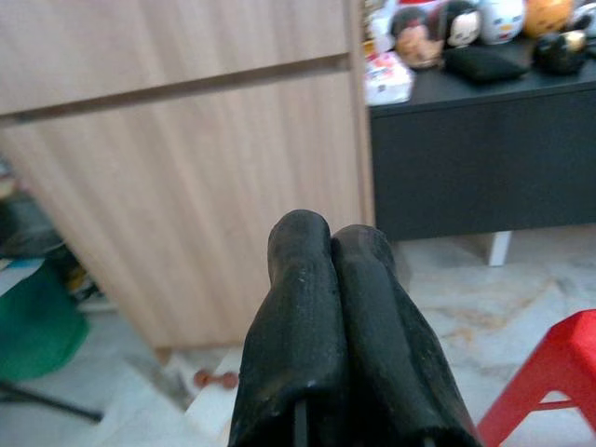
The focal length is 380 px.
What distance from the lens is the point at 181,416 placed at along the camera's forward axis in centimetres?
86.5

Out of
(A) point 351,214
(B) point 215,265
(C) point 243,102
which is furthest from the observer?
(B) point 215,265

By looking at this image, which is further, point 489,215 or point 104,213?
point 489,215

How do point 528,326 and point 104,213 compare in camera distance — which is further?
point 528,326

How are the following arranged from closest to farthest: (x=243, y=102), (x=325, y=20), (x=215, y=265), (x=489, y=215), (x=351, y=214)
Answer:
(x=325, y=20) → (x=243, y=102) → (x=351, y=214) → (x=215, y=265) → (x=489, y=215)

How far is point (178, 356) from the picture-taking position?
3.274 feet

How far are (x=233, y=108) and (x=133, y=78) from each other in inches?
5.57

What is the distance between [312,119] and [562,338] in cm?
42.1

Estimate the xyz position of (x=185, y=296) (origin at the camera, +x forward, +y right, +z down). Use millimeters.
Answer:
(807, -250, 159)

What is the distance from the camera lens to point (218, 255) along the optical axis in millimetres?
727

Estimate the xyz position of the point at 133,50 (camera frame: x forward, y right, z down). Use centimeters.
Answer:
(49.1, -22.2, -22.9)

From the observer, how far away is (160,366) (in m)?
0.981

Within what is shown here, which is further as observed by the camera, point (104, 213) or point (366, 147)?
point (104, 213)

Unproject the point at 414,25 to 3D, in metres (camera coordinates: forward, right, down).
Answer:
(0.831, 0.256, -0.445)

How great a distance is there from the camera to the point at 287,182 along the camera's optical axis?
0.614 meters

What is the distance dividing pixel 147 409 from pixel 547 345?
856 mm

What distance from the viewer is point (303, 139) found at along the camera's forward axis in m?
0.564

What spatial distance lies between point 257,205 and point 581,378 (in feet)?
1.616

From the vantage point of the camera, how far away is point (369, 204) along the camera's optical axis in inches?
25.17

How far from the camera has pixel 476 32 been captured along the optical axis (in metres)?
0.882

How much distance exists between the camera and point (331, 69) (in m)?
0.499

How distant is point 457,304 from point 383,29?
702 mm

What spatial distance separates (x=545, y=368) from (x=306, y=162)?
1.388 ft
